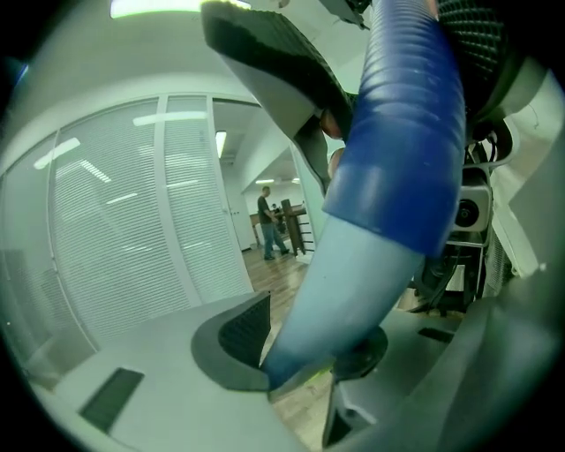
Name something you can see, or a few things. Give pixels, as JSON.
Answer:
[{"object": "mop handle", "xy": [353, 274]}]

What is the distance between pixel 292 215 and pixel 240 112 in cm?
285.1

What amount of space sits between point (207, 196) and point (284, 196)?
3967mm

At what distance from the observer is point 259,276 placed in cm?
256.9

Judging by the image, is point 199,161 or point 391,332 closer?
point 391,332

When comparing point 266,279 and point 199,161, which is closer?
point 199,161

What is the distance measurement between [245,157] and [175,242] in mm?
3889

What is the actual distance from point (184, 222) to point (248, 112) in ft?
10.82

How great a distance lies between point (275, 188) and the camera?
4.92 m

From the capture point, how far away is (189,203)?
0.93 m

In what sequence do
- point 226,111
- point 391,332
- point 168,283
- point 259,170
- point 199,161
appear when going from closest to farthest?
point 391,332, point 168,283, point 199,161, point 226,111, point 259,170

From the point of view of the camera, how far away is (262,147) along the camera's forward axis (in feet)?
10.00

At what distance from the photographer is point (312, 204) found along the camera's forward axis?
5.302 feet

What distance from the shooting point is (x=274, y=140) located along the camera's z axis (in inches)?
103.39

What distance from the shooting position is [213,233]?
3.373ft

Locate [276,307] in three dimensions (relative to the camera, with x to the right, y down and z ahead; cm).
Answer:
(-11.9, 105.3, 154.3)

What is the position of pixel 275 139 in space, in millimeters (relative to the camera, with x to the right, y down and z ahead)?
(-220, -1855, 2579)

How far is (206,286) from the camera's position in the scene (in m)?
0.96
